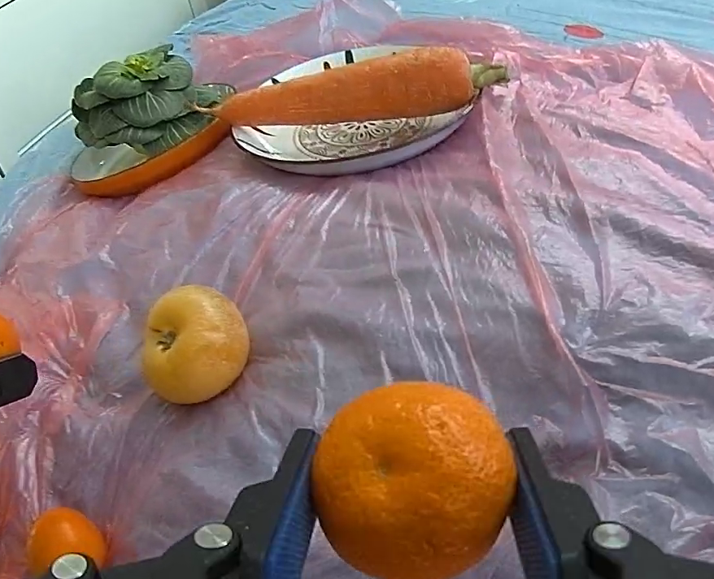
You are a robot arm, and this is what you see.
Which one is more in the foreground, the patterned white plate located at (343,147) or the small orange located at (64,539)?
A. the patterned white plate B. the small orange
B
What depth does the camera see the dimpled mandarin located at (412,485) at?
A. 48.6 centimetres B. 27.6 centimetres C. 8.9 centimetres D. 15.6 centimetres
C
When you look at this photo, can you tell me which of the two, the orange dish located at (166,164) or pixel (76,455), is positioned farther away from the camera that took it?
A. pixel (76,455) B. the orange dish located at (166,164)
B
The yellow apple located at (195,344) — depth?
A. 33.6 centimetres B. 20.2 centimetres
B
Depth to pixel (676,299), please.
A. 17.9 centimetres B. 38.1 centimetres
A
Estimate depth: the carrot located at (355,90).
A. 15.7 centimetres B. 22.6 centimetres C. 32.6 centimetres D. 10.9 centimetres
C
